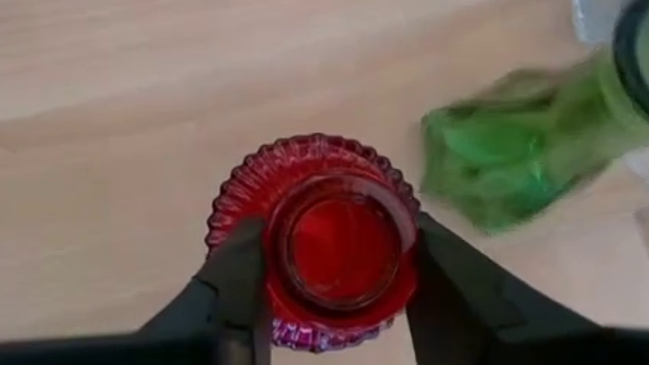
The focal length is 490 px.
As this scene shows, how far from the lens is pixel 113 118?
0.729 feet

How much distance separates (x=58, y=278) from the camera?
0.695ft

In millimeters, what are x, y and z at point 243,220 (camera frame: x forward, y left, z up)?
(104, 17, -8)

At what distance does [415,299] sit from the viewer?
94 mm

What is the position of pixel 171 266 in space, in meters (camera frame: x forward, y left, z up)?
(0.214, 0.068, -0.037)

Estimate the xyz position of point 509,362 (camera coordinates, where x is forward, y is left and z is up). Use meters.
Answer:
(0.064, -0.023, -0.022)

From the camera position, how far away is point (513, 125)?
166 millimetres

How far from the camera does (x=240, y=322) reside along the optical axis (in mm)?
69

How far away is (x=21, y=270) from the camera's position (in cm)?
21.2

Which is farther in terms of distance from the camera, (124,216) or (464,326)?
(124,216)

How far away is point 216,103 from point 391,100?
0.081m

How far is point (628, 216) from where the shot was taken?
0.266 metres

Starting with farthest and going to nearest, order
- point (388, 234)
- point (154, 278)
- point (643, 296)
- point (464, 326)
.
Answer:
1. point (643, 296)
2. point (154, 278)
3. point (388, 234)
4. point (464, 326)

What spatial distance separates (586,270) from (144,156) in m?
0.228

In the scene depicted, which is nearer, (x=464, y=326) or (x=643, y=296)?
(x=464, y=326)

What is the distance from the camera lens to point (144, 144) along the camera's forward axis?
221mm

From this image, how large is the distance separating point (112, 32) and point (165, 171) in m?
0.075

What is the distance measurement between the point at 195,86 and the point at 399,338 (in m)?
0.162

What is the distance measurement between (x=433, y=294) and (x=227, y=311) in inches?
1.46

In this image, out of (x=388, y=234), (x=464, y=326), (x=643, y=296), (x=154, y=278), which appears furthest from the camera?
(x=643, y=296)

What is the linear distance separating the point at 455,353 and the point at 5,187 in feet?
0.721

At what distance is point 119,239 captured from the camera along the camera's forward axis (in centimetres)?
21.5
